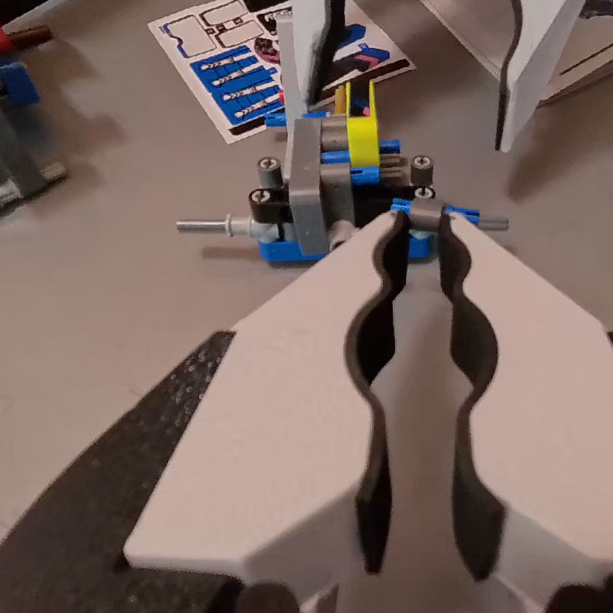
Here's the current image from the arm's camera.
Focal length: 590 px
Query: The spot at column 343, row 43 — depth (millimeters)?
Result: It's about 249 mm away.
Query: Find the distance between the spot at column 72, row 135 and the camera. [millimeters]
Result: Close to 237 mm.
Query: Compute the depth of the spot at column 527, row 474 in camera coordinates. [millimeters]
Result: I'd estimate 70 mm.
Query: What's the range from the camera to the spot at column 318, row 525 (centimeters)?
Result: The depth is 7.0 cm.
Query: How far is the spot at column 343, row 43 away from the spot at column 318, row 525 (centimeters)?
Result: The distance is about 22.6 cm.
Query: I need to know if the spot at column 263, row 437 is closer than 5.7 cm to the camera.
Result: No.
